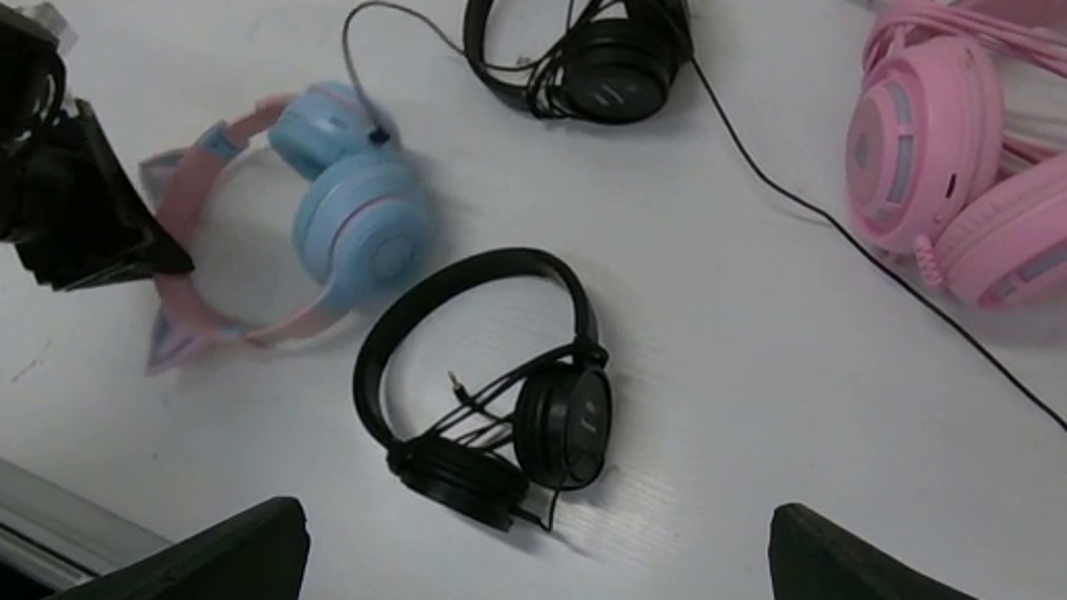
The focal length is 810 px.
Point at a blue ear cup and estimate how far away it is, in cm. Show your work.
Position in the image: (366, 229)
Endpoints: (300, 254), (423, 196)
Size in the image = √((423 - 300)² + (254 - 196)²) = 136 px
Physical size ≈ 8.2 cm
Distance from the camera = focal length · physical size / size in the image = 810 · 8.2 / 136 = 48.8 cm
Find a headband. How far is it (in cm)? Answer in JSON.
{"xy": [502, 264], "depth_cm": 50.8}
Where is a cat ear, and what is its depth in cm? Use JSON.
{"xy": [159, 168], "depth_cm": 58.9}
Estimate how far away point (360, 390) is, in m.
0.49
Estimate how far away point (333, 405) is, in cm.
51.9
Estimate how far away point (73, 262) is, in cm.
48.1
